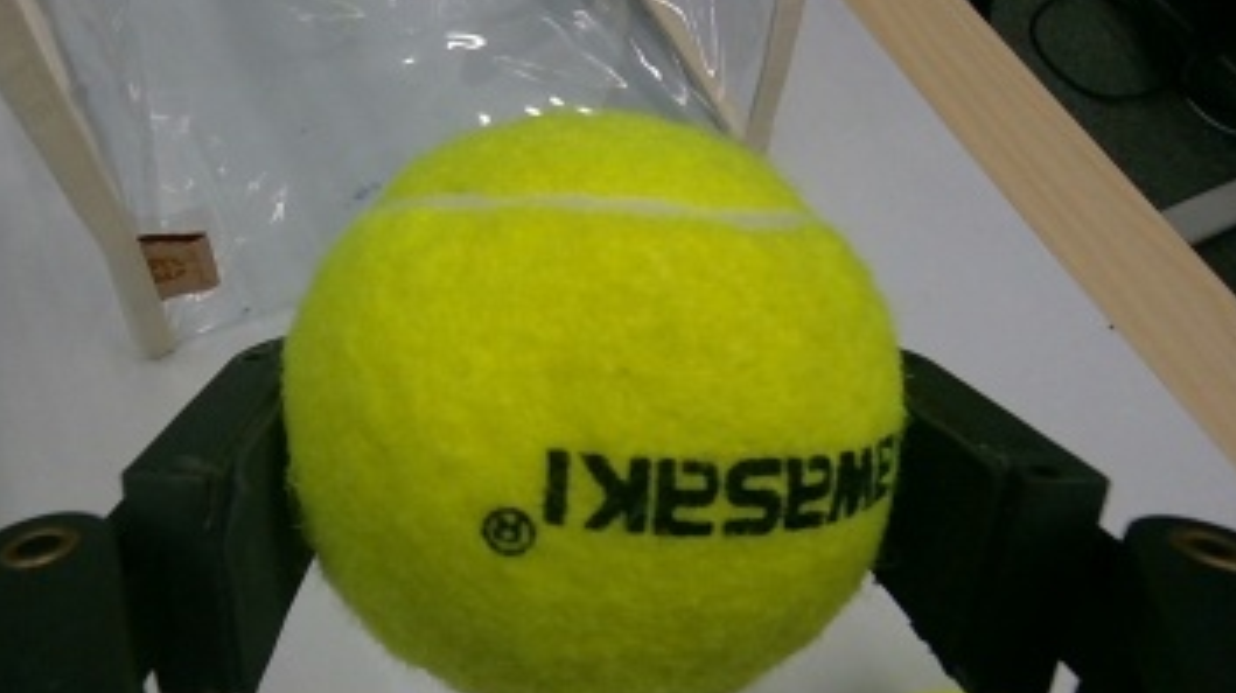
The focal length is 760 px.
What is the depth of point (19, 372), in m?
0.24
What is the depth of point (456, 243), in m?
0.07
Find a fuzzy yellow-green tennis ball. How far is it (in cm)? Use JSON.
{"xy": [596, 369], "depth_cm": 6.1}
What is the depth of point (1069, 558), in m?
0.07
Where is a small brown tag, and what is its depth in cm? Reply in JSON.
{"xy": [180, 253], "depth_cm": 21.1}
